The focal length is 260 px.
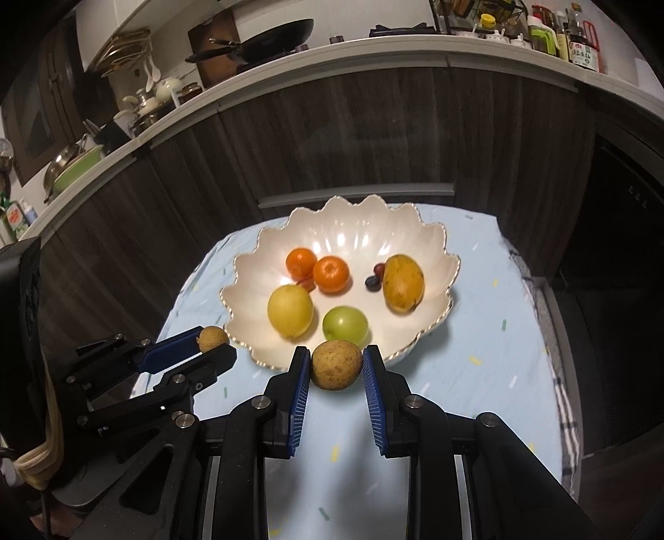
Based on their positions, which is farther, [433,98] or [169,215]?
[169,215]

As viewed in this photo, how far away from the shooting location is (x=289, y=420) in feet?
0.24

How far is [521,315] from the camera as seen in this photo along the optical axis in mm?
241

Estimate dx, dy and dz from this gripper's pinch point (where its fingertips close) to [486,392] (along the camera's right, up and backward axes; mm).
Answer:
(146, -67, -76)

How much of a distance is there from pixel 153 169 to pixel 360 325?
3.054 feet

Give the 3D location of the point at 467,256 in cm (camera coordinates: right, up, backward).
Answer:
(18.5, 4.3, -32.6)

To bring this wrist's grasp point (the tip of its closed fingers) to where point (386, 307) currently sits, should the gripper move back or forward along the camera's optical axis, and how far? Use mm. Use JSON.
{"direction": "forward", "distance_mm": 173}

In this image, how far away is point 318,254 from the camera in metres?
0.39

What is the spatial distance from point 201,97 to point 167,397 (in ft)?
2.35

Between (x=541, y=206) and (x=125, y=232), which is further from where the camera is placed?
(x=125, y=232)

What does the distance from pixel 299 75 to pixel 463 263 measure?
525 mm

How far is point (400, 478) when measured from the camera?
175mm

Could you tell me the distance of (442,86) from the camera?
0.39 meters

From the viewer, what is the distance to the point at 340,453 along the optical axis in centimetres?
20.5

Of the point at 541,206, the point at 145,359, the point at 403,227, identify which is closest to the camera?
the point at 145,359

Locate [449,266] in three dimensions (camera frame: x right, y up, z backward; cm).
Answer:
(12.2, 2.1, -25.6)

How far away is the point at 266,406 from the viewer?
2.97 inches

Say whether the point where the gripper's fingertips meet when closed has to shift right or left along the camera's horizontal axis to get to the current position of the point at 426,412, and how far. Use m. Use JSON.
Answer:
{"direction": "right", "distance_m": 0.028}

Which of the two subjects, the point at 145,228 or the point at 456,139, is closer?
the point at 456,139

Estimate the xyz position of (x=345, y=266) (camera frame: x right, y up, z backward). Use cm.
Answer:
(1.2, 2.5, -31.9)

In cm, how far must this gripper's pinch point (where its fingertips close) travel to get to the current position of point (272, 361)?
12.5

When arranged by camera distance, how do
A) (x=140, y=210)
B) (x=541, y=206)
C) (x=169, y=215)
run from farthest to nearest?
(x=169, y=215) → (x=140, y=210) → (x=541, y=206)

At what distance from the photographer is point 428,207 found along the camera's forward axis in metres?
0.42

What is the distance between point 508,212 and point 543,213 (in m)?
0.12

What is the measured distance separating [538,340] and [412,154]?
497 millimetres

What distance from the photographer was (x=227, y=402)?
0.26 meters

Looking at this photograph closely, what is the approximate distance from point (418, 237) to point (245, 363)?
27.1 centimetres
